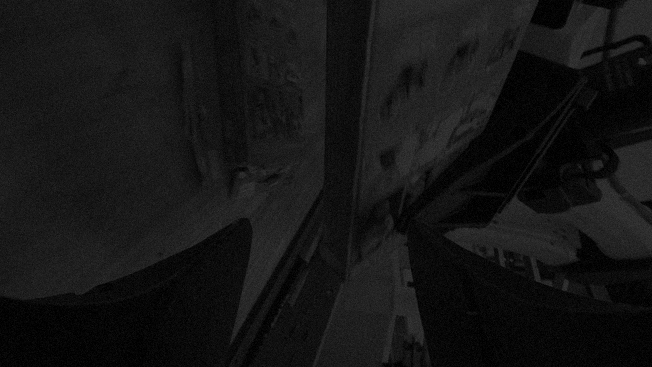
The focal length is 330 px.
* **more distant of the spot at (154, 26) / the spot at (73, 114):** spot at (154, 26)
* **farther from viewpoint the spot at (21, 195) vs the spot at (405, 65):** spot at (21, 195)
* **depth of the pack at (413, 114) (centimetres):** 13.0
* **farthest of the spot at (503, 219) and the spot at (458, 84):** spot at (503, 219)
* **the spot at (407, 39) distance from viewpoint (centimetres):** 10.5
